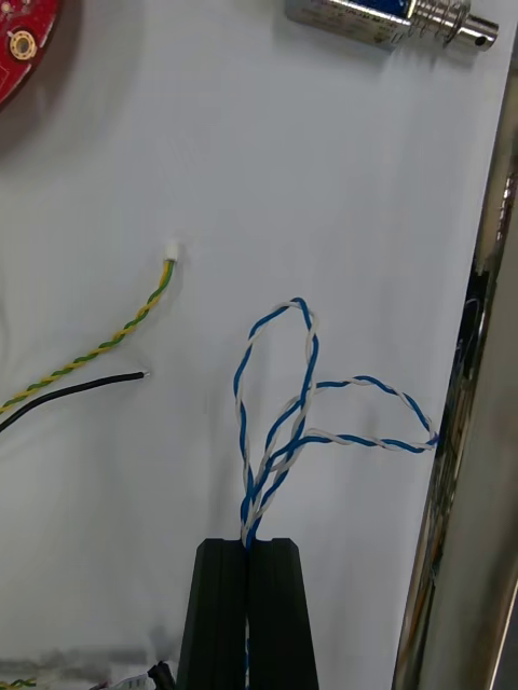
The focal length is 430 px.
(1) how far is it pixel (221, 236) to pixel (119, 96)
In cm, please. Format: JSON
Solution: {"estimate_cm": 4}
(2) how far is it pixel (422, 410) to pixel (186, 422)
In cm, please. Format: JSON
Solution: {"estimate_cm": 7}
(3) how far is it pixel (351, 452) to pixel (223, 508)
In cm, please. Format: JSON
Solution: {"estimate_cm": 4}
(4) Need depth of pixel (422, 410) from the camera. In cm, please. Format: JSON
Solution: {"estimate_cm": 13}
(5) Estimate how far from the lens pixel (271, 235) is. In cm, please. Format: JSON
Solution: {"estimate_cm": 12}
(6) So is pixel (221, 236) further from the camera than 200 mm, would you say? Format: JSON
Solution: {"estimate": false}
